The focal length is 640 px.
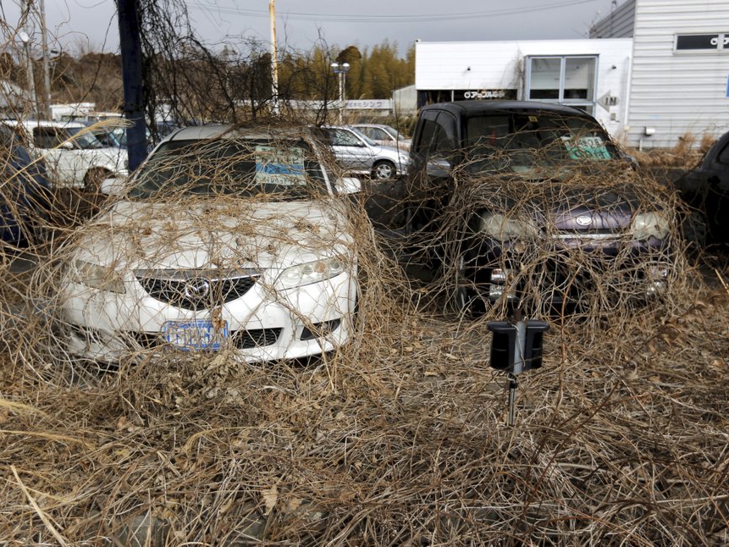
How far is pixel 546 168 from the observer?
5383 millimetres

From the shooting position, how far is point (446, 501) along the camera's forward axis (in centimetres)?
280

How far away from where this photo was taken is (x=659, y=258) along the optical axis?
16.2 ft

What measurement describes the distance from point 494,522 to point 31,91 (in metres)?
4.72

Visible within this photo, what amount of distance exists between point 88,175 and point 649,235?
15.9 ft

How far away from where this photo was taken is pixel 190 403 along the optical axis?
3580 millimetres

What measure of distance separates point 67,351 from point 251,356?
128 centimetres

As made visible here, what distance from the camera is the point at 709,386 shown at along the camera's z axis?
3959mm

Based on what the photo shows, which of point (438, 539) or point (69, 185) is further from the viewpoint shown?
point (69, 185)

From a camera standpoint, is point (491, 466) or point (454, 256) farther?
point (454, 256)

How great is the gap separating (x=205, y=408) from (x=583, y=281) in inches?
113

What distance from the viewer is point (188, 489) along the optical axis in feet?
10.0

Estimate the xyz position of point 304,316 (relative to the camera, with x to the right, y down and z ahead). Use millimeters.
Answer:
(-379, 269, 4016)

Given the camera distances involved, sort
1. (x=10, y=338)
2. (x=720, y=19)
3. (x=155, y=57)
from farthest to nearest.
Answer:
(x=720, y=19)
(x=155, y=57)
(x=10, y=338)

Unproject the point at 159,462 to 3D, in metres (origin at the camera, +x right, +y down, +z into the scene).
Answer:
(-1.04, 0.96, 3.24)

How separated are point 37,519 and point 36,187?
2744 millimetres

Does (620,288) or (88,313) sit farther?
(620,288)

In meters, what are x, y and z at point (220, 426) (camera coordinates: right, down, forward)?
(-0.79, 0.84, 3.51)

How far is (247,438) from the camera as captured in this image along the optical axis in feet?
11.2

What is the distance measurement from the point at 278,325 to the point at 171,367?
0.68 meters

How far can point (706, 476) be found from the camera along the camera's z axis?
9.63 ft

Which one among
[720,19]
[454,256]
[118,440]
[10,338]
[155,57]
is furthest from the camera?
[720,19]

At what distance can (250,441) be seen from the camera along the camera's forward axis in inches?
136
